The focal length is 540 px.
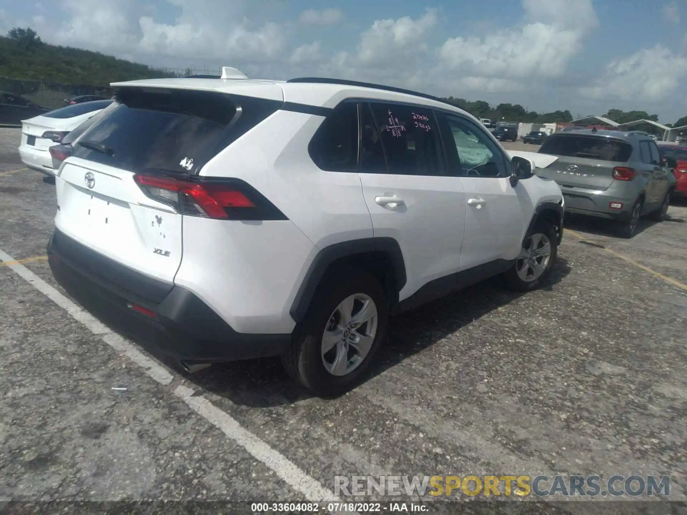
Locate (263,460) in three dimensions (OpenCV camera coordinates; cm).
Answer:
(-41, 105, 279)

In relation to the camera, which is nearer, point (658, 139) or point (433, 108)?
point (433, 108)

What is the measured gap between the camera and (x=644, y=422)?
3439 millimetres

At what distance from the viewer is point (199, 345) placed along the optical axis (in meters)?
2.70

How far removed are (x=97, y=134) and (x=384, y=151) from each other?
5.81 feet

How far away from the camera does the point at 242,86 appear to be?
2.90 meters

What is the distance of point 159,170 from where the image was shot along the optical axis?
2730 millimetres

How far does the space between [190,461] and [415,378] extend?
1629 mm

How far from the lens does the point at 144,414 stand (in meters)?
3.08

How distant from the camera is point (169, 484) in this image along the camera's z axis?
258 centimetres

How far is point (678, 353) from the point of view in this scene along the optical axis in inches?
178

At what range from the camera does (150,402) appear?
319 cm

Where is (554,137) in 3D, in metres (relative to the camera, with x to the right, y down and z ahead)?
(3.74, -2.14, 9.55)

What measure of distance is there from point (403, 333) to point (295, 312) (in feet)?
5.73

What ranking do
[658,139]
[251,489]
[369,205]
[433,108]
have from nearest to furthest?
1. [251,489]
2. [369,205]
3. [433,108]
4. [658,139]

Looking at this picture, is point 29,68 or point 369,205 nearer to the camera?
point 369,205

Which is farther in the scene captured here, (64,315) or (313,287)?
(64,315)

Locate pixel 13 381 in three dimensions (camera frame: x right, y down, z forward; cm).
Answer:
(-203, 76, 331)

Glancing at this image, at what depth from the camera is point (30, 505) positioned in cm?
240

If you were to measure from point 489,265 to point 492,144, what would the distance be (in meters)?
1.07

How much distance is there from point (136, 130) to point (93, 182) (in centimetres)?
39

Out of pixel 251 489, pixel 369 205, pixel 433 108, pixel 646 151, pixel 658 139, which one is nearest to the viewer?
pixel 251 489

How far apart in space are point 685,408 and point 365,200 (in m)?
2.60
